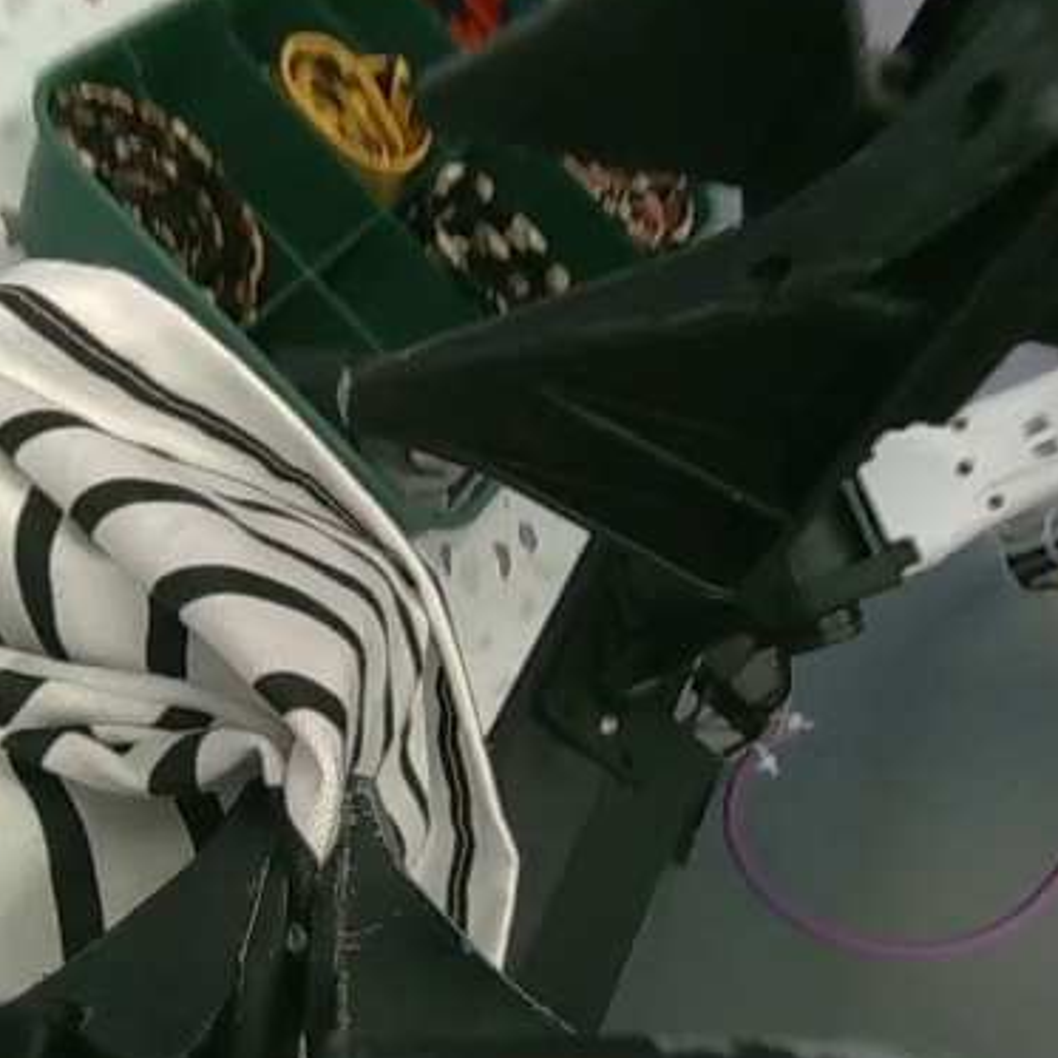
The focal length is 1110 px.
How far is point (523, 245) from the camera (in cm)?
52.9
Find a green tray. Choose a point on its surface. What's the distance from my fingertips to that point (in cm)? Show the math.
Where the fingertips would meet: pixel (317, 790), depth ≈ 14.8 cm
Green tray: pixel (350, 279), depth ≈ 50.6 cm
Forward = object depth - fingertip depth = 50.6 - 14.8 = 35.8 cm
Right of the fingertips ≈ -0.5 cm
Down from the fingertips ≈ -17.5 cm
Total distance = sqrt(forward^2 + right^2 + down^2) = sqrt(35.8^2 + (-0.5)^2 + (-17.5)^2) = 39.9 cm
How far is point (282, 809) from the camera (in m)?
0.121
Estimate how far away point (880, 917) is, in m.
0.611
